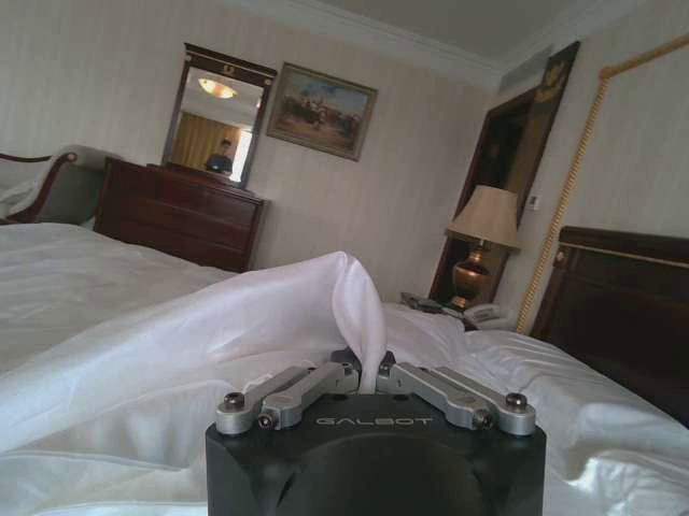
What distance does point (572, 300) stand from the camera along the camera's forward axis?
5.905 feet

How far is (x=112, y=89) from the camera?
3.378m

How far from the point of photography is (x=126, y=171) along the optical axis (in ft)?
9.884

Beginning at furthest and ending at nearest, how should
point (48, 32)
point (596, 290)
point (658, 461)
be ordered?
point (48, 32)
point (596, 290)
point (658, 461)

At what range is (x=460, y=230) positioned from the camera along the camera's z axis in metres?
2.358

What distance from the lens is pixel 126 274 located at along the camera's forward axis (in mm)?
1221

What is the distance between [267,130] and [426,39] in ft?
4.946

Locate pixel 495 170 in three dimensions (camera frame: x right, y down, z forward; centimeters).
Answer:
(129.8, -75.0, 349.0)

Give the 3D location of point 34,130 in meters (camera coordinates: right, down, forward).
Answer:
(-2.465, -1.055, 3.384)

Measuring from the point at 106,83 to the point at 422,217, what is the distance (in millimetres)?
2832

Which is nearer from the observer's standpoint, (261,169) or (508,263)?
(508,263)

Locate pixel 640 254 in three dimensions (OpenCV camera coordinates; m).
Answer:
(1.064, -0.022, 1.478)

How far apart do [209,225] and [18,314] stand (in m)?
2.370

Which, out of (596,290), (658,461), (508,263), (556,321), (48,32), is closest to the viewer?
(658,461)

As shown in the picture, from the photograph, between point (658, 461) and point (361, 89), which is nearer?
point (658, 461)

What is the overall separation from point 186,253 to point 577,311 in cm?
254.7

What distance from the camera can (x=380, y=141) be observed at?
357.9cm

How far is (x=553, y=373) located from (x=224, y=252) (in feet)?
7.951

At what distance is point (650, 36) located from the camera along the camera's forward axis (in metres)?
1.833

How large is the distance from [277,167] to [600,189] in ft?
7.968

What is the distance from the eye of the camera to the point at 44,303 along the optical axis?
34.39 inches

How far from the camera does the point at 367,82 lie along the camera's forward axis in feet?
11.484

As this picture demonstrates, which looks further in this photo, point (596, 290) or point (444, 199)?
point (444, 199)
